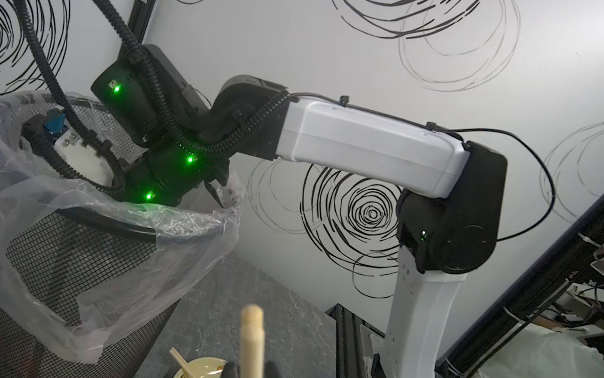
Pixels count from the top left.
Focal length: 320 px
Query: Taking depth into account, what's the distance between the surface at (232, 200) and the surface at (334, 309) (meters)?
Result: 0.578
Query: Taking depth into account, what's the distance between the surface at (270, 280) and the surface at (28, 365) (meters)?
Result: 0.531
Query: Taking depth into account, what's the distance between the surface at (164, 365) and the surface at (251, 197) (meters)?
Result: 0.421
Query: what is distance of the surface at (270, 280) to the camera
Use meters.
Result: 0.750
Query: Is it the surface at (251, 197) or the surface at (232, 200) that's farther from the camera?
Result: surface at (251, 197)
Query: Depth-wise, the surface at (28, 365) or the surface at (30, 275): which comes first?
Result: surface at (30, 275)
